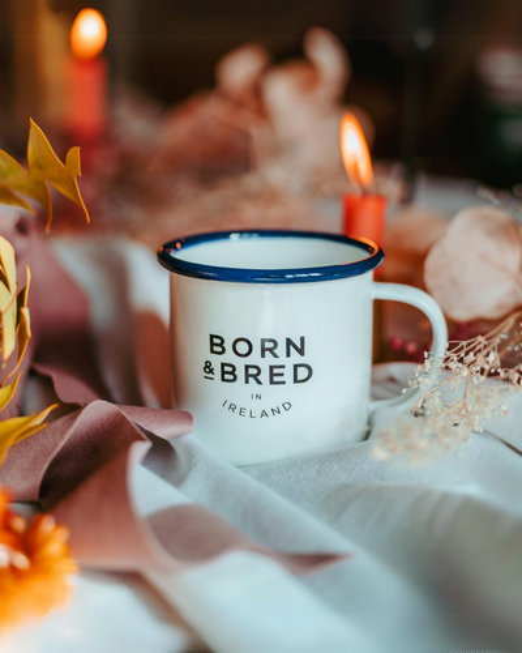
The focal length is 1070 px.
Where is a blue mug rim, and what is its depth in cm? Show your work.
Position in the image: (268, 273)
Edge pixels: (158, 257), (383, 260)
Span in pixels = √((383 - 158)² + (260 - 257)²) = 225 px
Physical span ≈ 8.5 cm
Distance = focal length × physical span / span in pixels = 1070 × 8.5 / 225 = 40.4 cm
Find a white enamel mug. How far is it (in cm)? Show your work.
Position in the image: (278, 338)
Edge pixels: (174, 357), (440, 312)
Span in pixels = √((440 - 174)² + (357 - 312)²) = 270 px
Physical span ≈ 10.5 cm
Distance = focal length × physical span / span in pixels = 1070 × 10.5 / 270 = 41.6 cm
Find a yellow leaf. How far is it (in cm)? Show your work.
Position in the image: (52, 170)
Edge pixels: (31, 120), (88, 221)
Span in pixels = √((88 - 31)² + (221 - 120)²) = 116 px
Physical span ≈ 4.3 cm
Distance = focal length × physical span / span in pixels = 1070 × 4.3 / 116 = 39.7 cm
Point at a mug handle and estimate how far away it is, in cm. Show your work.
Position in the image: (436, 329)
Edge pixels: (413, 405), (415, 287)
Span in pixels = √((415 - 413)² + (405 - 287)²) = 118 px
Physical span ≈ 4.7 cm
Distance = focal length × physical span / span in pixels = 1070 × 4.7 / 118 = 42.6 cm
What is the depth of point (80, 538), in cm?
35.4
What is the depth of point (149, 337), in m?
0.518
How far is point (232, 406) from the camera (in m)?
0.418
